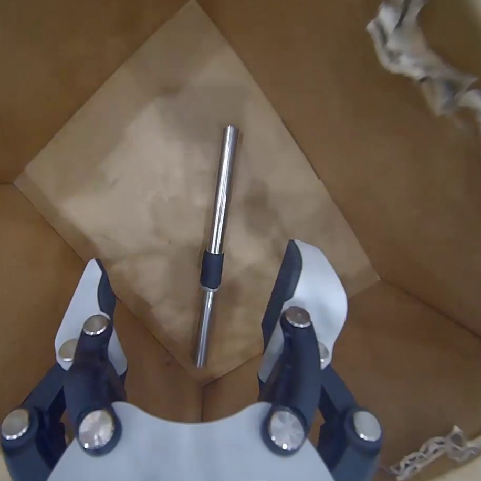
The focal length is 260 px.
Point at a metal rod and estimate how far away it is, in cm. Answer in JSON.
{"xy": [223, 188], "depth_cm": 21.4}
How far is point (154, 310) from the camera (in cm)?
26.4
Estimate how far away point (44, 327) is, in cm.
18.0
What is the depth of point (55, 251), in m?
0.232
